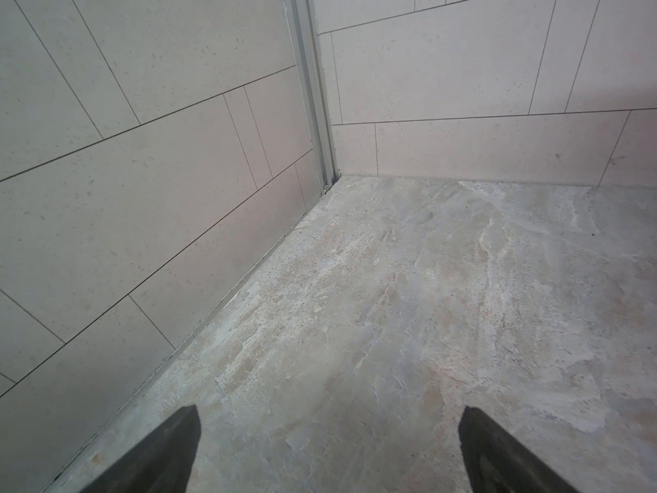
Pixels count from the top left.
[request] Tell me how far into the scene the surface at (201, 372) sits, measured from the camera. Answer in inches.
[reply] 9 in.
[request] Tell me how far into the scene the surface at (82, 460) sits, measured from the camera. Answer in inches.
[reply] 8 in.
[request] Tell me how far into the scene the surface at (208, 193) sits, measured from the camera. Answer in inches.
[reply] 13 in.
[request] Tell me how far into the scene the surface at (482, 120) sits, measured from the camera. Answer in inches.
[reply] 16 in.
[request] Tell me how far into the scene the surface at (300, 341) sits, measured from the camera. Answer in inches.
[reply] 10 in.
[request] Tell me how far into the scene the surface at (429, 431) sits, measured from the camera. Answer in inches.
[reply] 7 in.
